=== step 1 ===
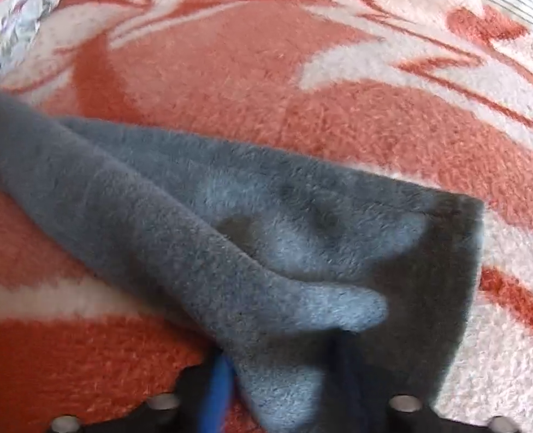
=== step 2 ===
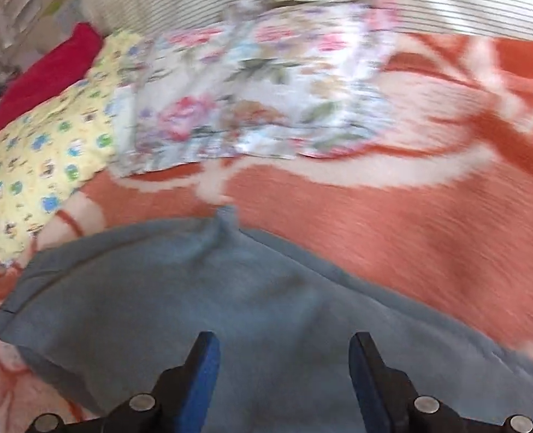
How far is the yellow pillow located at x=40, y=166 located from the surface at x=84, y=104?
13.1 cm
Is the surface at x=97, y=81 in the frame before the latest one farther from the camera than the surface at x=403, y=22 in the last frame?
nope
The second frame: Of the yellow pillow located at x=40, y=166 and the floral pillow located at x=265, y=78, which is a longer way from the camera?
the yellow pillow
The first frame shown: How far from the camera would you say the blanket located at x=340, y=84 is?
20.0 cm
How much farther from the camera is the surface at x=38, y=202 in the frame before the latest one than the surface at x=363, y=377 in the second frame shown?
4.9 cm
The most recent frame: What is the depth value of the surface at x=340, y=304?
22.5 cm
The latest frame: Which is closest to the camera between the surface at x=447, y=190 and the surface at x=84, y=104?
the surface at x=447, y=190
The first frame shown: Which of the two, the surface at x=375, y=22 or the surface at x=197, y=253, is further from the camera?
the surface at x=375, y=22
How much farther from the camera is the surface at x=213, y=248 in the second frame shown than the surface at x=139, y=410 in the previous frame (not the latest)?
22.0 cm
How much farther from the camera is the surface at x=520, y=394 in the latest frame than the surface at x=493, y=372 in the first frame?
2.3 cm
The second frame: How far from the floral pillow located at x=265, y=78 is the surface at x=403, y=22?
23.0 cm
